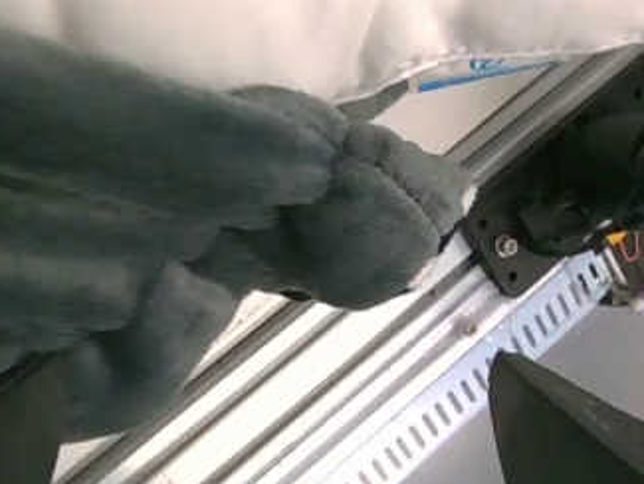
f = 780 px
Camera distance of the surface at (171, 336) in m? Tell me briefly.

The camera depth at the surface at (171, 336) is 0.213 m.

From the camera's point of view, which is nearer: the surface at (486, 419) or the surface at (256, 399)? Answer in a sentence.

Of the surface at (486, 419) and the surface at (256, 399), the shallower in depth is the surface at (256, 399).

distance from camera to the surface at (625, 379) in m? Answer in a sentence.

The camera sees the surface at (625, 379) at a depth of 0.535 m.

The surface at (532, 197) — depth in m? Answer in a sentence.

From the lens, the surface at (532, 197) is about 0.472 m away.

